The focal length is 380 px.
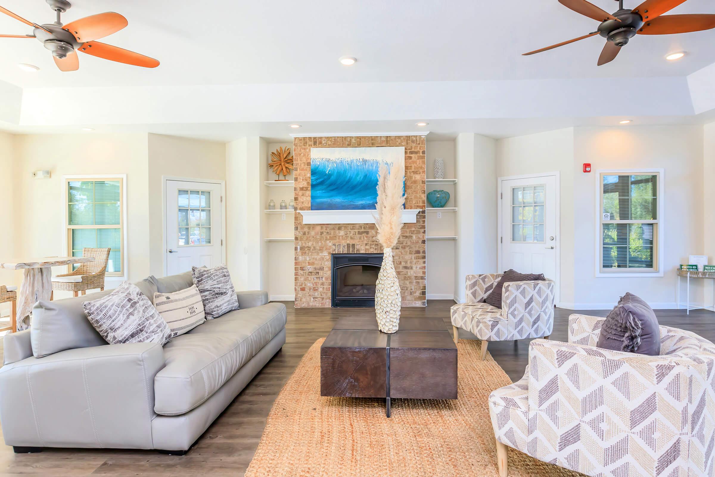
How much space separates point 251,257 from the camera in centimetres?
592

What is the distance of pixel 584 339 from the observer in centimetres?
201

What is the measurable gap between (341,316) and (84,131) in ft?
15.0

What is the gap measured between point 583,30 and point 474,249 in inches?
121

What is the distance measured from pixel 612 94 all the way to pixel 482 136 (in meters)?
1.68

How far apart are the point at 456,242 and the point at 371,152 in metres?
1.96

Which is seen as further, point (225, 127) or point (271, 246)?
point (271, 246)

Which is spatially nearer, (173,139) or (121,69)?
(121,69)

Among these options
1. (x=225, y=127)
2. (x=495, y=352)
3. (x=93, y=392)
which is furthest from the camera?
(x=225, y=127)

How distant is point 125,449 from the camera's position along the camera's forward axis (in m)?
1.97

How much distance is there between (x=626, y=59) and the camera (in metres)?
4.09

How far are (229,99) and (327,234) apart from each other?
2.28 meters

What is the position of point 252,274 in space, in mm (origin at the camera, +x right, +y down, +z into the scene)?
(-1653, 565, 5926)

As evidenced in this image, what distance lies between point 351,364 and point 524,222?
449cm

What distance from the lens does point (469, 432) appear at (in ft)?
6.86

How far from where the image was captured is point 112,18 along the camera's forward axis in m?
2.63

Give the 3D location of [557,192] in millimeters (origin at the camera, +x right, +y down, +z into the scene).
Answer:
(2904, -672, 5465)

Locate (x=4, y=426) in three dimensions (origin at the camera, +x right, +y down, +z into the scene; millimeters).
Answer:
(-1762, 938, 1877)

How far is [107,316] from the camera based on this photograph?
2064 millimetres

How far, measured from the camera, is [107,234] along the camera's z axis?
222 inches

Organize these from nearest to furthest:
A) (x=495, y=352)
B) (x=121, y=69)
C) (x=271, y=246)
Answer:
(x=495, y=352)
(x=121, y=69)
(x=271, y=246)

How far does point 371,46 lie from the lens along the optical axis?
3.74 m
